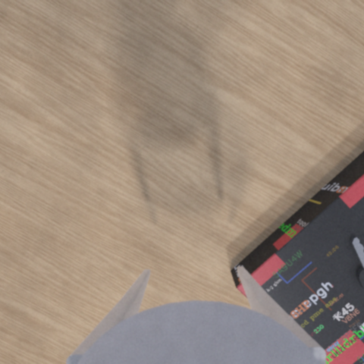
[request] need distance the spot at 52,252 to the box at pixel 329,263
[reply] 271 mm
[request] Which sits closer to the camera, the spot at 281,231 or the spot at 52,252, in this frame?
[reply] the spot at 281,231
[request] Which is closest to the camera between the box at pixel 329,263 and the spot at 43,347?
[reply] the box at pixel 329,263
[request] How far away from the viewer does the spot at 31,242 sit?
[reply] 191 mm
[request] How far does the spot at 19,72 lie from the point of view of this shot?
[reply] 174 mm
